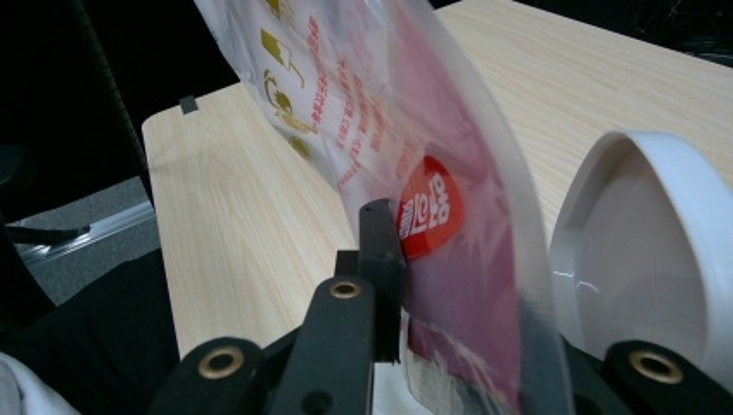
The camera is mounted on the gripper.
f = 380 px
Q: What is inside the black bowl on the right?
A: The bowl is white, and looks empty.
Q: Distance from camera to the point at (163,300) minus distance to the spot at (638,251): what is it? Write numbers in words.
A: Twenty-eight centimetres
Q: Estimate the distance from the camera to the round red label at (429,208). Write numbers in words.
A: Eight centimetres
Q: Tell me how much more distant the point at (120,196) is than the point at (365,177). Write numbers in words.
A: One hundred twenty-one centimetres
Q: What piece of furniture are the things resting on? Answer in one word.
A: Table
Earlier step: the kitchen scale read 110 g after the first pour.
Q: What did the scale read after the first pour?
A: The scale read 110 g after the first pour.
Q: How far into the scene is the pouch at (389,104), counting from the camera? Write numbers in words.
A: Nine centimetres
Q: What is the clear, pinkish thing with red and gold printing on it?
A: A plastic bag
